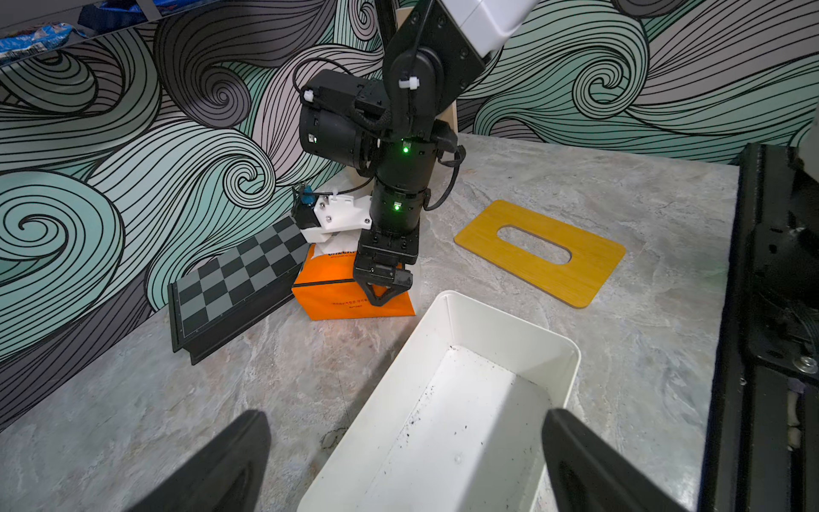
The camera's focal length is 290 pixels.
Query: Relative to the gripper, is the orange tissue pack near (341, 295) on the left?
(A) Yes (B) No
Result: (A) Yes
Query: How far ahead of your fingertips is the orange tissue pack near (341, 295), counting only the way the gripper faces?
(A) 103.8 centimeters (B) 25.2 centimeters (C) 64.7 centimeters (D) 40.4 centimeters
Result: (B) 25.2 centimeters
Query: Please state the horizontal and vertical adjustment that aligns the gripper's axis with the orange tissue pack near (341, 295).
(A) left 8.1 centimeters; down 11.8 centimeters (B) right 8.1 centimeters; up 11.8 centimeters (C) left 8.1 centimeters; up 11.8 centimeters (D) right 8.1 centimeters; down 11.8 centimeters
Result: (A) left 8.1 centimeters; down 11.8 centimeters
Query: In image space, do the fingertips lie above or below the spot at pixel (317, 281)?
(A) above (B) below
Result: (B) below
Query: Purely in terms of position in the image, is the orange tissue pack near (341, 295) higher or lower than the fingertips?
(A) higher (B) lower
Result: (A) higher
